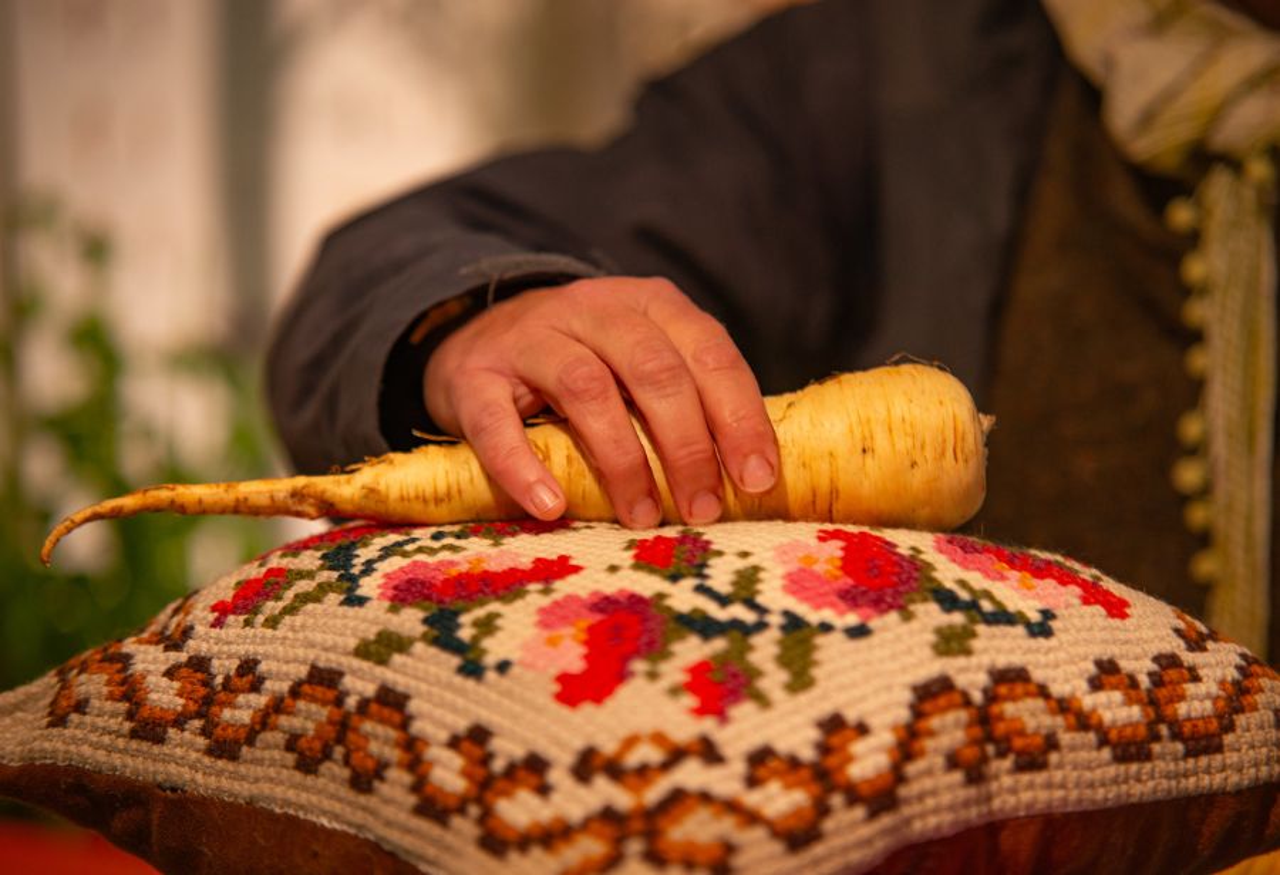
wondering how long the pale yellow parsnip root at (815,427) is around 0.315 metres
Need depth of the pale yellow parsnip root at (815,427) from the camera. around 0.510 metres
